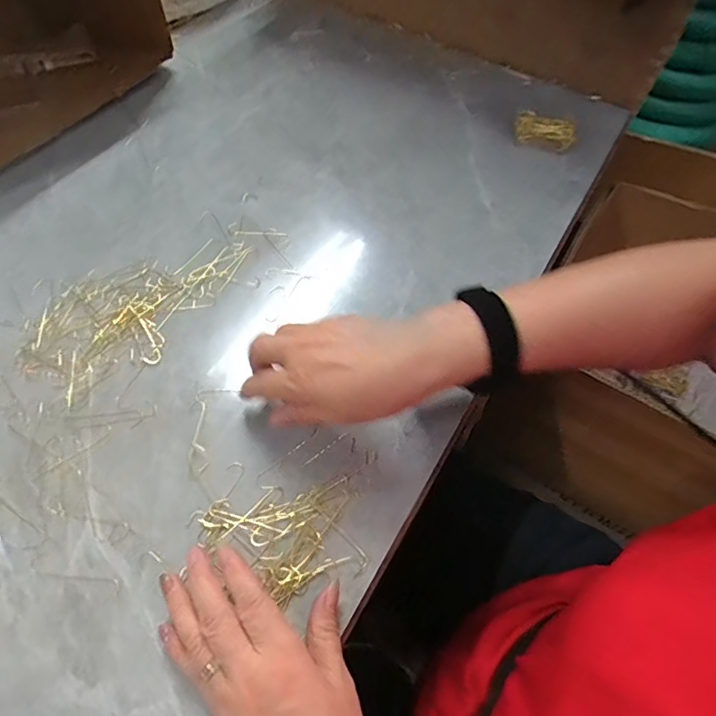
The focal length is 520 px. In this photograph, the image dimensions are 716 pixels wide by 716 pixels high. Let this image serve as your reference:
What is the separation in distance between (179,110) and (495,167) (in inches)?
15.63

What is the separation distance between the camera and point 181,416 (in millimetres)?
412

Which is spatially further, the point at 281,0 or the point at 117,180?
the point at 281,0

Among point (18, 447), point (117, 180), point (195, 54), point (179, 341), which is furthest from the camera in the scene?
point (195, 54)

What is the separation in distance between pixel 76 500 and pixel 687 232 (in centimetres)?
83.9

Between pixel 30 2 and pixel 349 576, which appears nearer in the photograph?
pixel 349 576

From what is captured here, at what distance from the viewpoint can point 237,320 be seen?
0.472 meters

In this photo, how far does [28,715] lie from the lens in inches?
11.95

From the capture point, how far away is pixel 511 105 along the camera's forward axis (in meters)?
0.693

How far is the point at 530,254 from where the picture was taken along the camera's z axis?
1.785ft

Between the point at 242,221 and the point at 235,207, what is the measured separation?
0.025 meters

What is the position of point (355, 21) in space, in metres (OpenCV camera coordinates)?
(-0.005, -0.531, 0.819)

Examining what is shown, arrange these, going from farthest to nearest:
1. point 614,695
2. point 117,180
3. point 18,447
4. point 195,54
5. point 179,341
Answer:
point 195,54, point 117,180, point 179,341, point 18,447, point 614,695

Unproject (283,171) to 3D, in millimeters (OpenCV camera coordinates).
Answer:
(-86, -214, 593)

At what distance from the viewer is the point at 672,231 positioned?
2.495 ft

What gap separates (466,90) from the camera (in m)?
0.717

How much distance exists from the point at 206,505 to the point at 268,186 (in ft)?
1.182

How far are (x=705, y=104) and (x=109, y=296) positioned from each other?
5.739 feet

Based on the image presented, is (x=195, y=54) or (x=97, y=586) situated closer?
(x=97, y=586)

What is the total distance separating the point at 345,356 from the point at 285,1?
765 millimetres

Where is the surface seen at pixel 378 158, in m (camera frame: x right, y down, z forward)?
(0.025, -0.238, 0.616)

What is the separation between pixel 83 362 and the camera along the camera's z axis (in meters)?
0.431

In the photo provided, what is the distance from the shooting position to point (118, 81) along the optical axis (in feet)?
2.092
